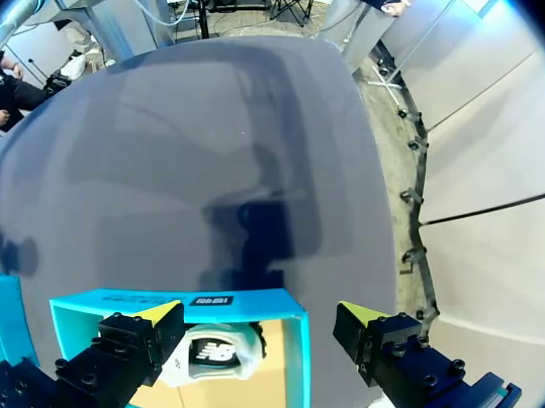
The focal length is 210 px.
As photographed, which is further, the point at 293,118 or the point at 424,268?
the point at 424,268

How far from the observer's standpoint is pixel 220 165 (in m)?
0.375

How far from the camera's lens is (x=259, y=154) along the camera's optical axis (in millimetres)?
388

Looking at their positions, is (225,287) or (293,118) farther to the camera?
(293,118)

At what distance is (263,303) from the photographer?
24.6cm

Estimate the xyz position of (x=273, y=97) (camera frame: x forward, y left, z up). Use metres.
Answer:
(0.422, -0.005, 0.231)

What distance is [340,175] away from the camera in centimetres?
39.7

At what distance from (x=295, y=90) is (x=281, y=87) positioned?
0.105 feet

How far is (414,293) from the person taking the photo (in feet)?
3.707

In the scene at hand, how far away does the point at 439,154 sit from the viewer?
1.124 metres

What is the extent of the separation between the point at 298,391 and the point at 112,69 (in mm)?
874

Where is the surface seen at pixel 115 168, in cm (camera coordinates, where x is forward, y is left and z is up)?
(35.2, 32.1, 8.3)

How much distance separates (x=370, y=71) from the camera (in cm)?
154.4

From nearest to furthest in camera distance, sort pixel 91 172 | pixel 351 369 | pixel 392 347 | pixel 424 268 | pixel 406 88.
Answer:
pixel 392 347
pixel 351 369
pixel 91 172
pixel 424 268
pixel 406 88

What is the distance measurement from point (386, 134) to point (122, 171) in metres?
1.596

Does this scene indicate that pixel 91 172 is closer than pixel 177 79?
Yes

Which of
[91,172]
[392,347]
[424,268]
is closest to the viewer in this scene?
[392,347]

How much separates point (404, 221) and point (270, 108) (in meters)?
1.237

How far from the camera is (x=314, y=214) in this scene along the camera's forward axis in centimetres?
37.4

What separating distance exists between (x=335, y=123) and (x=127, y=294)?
0.516 meters

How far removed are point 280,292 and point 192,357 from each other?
170 mm

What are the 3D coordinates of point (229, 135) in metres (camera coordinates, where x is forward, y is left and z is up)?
(0.390, 0.081, 0.132)

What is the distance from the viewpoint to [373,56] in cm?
162.6
